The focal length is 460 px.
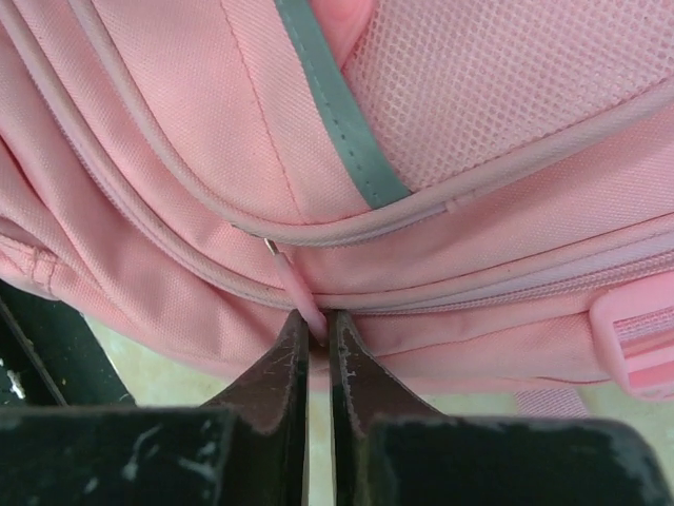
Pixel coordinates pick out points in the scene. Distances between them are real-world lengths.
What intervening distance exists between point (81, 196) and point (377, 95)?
0.091 meters

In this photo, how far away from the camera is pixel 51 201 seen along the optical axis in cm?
12.9

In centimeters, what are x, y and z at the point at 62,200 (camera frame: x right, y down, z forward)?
(-7.8, -1.5, 12.9)

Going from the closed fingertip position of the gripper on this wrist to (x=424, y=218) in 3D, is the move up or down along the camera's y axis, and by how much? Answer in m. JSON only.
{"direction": "up", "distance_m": 0.030}

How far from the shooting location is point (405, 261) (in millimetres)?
131

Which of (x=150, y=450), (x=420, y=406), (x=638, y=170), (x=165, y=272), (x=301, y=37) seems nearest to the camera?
(x=150, y=450)

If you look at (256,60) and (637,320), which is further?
(637,320)

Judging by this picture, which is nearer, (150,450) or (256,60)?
(150,450)

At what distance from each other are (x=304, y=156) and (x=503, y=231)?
58 mm

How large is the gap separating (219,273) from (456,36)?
0.290ft

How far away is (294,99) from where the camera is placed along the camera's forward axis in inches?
4.18

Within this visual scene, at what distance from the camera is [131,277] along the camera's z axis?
136 mm

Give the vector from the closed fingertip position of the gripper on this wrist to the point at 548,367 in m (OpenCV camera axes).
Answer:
(0.075, 0.017, 0.003)

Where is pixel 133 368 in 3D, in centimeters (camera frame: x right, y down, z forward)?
(-9.0, 5.1, 20.1)

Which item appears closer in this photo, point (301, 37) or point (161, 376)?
point (301, 37)

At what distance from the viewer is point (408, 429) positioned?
3.3 centimetres

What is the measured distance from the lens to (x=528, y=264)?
0.425 feet

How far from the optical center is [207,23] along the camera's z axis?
4.25 inches

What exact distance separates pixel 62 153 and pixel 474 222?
0.392 ft

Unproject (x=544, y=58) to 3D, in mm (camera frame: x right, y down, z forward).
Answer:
(45, -42, 99)

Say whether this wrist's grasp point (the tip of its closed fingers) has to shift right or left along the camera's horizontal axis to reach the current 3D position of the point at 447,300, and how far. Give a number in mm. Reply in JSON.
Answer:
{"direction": "right", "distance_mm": 38}

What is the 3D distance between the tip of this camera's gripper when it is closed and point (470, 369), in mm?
54

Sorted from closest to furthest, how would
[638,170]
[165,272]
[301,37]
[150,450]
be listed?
1. [150,450]
2. [301,37]
3. [638,170]
4. [165,272]

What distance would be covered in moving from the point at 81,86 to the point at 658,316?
0.177 meters

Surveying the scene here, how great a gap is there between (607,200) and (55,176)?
6.05 inches

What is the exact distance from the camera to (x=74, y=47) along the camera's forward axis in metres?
0.118

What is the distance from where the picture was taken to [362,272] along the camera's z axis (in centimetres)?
13.2
